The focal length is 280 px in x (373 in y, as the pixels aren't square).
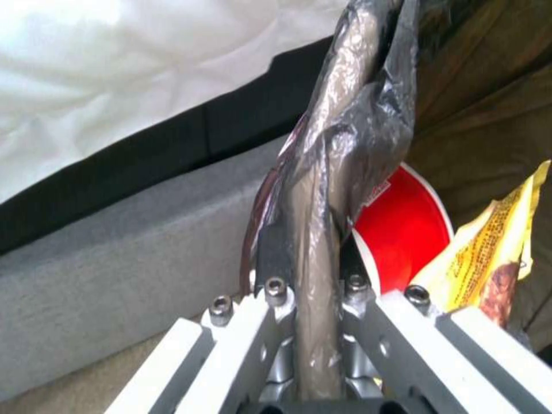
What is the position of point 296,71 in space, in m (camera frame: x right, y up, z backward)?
(0.026, 0.126, -0.339)

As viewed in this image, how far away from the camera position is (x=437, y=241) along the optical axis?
22.7 centimetres

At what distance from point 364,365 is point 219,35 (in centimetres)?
19.4

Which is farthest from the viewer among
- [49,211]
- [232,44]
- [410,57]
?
[49,211]

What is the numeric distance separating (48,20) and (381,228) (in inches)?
9.62

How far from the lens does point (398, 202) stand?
0.780 feet

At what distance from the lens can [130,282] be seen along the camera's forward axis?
0.346 meters

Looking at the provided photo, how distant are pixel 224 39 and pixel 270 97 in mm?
131

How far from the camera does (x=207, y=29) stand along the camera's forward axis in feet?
0.654

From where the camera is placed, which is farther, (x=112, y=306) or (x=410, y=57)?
(x=112, y=306)

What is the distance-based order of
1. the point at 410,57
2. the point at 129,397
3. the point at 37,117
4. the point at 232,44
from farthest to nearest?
the point at 232,44
the point at 37,117
the point at 410,57
the point at 129,397

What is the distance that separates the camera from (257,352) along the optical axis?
0.279 feet

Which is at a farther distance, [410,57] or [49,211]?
[49,211]

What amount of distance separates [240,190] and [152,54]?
0.589 ft

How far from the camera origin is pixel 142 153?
281 millimetres

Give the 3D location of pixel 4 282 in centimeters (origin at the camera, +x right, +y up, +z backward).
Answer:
(-26.5, -5.3, -26.9)

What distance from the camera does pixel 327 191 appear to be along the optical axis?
0.330ft

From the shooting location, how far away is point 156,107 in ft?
0.776

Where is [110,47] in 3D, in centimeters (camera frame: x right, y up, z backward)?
(-10.1, 7.4, -16.8)

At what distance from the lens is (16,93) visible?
16.4 cm

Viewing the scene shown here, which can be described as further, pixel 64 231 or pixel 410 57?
pixel 64 231

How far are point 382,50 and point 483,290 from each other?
13.3 centimetres

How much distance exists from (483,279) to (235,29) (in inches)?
8.61
